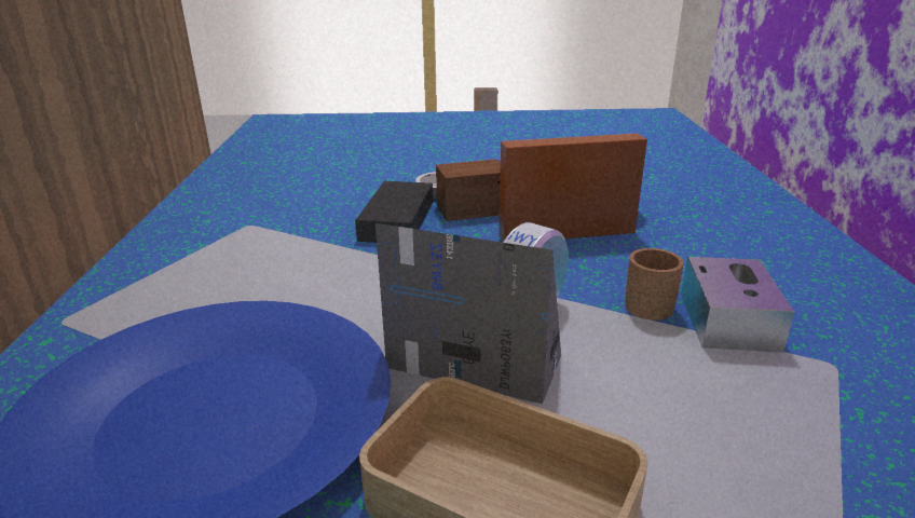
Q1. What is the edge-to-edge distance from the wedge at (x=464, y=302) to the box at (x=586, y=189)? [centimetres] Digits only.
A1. 19

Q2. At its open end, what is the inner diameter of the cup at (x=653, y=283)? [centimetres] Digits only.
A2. 4

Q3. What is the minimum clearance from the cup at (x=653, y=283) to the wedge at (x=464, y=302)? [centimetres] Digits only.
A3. 10

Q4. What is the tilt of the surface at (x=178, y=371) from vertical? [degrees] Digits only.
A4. 88

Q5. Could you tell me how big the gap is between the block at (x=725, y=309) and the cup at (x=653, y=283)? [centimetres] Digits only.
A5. 1

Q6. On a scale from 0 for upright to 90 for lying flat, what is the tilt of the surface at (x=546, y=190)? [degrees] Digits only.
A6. 0

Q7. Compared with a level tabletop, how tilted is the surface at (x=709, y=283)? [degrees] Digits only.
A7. 0

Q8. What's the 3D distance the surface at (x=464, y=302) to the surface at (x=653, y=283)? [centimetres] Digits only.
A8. 20

